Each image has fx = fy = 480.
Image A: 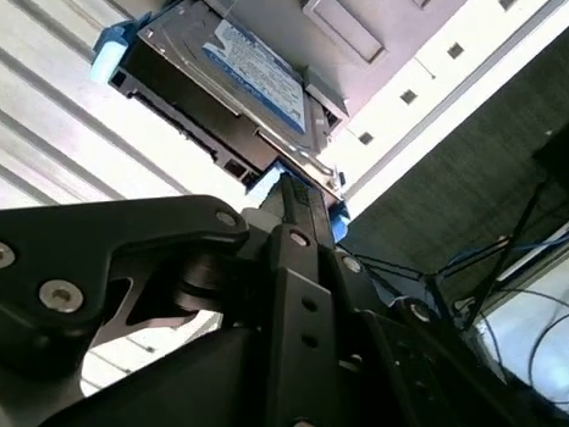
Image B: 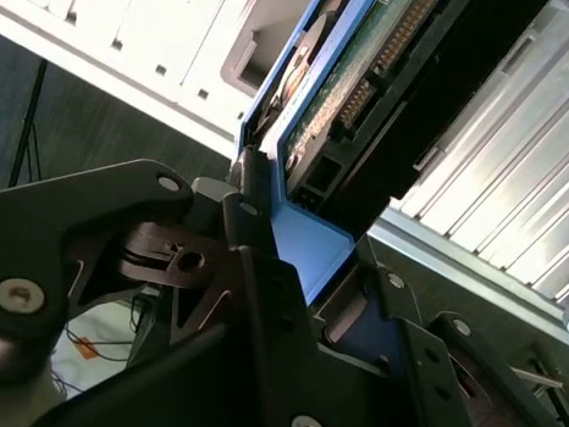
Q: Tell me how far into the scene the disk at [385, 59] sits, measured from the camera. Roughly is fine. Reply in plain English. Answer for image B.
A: About 12cm.
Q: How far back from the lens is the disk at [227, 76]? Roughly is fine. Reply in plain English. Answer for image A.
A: About 20cm.
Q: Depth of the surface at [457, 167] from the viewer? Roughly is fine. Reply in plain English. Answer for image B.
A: 46cm or so.
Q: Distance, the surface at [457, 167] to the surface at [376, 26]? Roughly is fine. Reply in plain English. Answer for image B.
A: About 36cm.
